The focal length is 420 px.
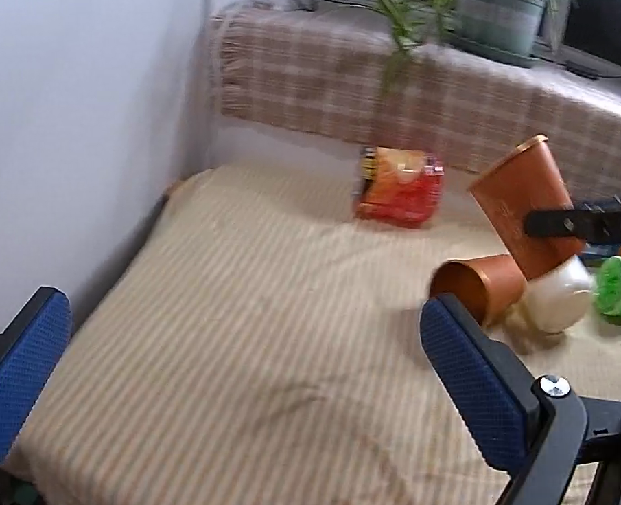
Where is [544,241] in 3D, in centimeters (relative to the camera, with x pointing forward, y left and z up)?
(21.9, -13.7, 0.1)

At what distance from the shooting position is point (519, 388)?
0.249 feet

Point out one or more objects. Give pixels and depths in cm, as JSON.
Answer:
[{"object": "red snack bag", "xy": [399, 190], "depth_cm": 46.8}, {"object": "striped cloth", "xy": [241, 331], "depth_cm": 34.4}, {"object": "white cup", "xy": [560, 300], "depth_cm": 35.5}, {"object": "potted plant", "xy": [495, 1], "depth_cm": 46.0}]

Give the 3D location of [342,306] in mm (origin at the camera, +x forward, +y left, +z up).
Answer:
(388, -30, -50)

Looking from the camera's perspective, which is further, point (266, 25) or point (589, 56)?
point (589, 56)

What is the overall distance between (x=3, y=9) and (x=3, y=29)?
1.5 centimetres

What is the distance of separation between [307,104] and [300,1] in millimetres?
234

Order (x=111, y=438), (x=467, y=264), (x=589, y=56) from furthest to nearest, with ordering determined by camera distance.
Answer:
(x=589, y=56), (x=467, y=264), (x=111, y=438)

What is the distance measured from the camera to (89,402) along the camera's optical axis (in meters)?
0.256

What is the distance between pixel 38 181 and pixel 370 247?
34.0 cm

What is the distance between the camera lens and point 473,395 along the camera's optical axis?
8.6cm

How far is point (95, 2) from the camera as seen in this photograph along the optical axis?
10.94 inches

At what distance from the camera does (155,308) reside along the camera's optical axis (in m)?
0.341

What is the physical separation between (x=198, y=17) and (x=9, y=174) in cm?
32.2

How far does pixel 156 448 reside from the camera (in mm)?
246

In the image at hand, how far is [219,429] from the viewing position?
27.0 centimetres

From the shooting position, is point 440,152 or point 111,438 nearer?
point 111,438

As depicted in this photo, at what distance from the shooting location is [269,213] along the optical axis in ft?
1.594
